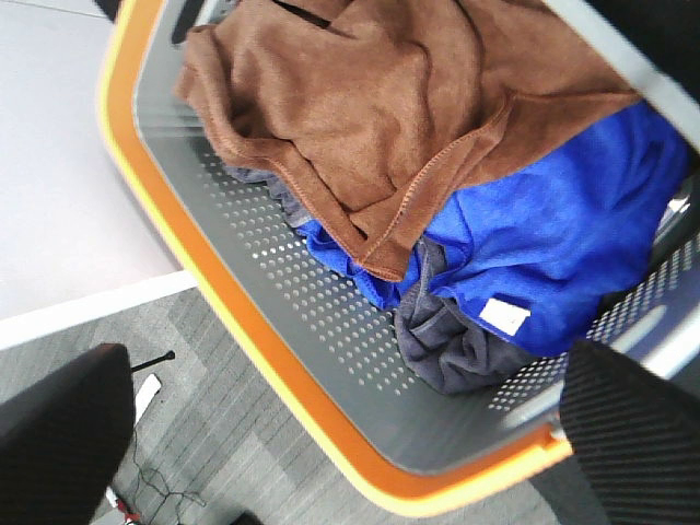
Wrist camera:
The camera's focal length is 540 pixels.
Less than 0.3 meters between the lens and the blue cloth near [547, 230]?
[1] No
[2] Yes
1
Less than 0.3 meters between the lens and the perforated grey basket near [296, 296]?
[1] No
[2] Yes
1
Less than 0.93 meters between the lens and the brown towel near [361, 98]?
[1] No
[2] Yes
2
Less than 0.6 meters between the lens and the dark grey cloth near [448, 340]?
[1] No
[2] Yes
2
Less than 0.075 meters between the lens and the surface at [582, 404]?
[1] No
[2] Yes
1
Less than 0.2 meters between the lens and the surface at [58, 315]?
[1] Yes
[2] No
2
